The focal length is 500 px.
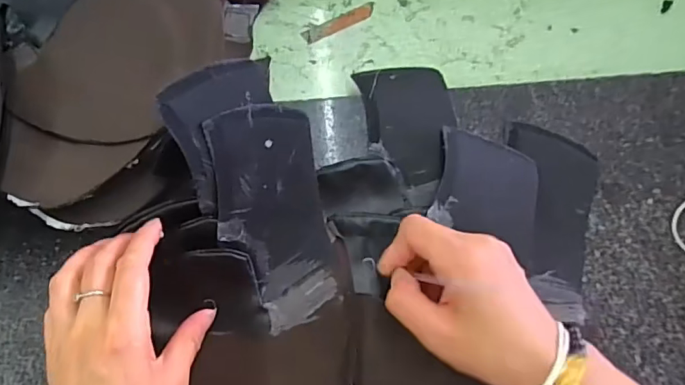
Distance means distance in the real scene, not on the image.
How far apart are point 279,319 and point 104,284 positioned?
11.7 centimetres

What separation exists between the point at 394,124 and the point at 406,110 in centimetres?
1.7

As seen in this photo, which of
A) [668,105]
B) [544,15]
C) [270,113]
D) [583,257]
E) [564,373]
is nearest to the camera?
[564,373]

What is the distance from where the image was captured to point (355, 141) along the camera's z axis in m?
0.410

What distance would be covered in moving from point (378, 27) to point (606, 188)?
0.765 feet

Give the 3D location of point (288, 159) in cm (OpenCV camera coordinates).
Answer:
(-3.8, -2.3, 34.0)

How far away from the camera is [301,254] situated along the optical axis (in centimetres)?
35.0

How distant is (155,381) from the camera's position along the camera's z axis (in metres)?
0.274

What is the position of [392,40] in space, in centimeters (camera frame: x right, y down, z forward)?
(4.4, -14.3, 47.3)

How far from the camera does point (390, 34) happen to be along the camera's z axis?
0.475 metres

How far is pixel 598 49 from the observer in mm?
490

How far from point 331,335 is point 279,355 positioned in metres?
0.036

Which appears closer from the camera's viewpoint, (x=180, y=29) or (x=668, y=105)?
(x=180, y=29)

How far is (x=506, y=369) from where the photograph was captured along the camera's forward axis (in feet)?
0.936

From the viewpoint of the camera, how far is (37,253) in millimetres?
357

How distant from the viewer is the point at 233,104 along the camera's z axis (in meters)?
0.313

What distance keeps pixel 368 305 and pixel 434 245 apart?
8.1 centimetres

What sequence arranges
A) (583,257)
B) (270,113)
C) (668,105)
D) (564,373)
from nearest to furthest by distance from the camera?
(564,373)
(270,113)
(583,257)
(668,105)

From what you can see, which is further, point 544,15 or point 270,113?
point 544,15

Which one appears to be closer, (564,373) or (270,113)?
(564,373)

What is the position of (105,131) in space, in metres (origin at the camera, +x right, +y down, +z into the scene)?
(-0.157, -0.040, 0.315)

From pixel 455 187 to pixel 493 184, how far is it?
31mm

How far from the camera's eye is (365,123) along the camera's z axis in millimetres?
413
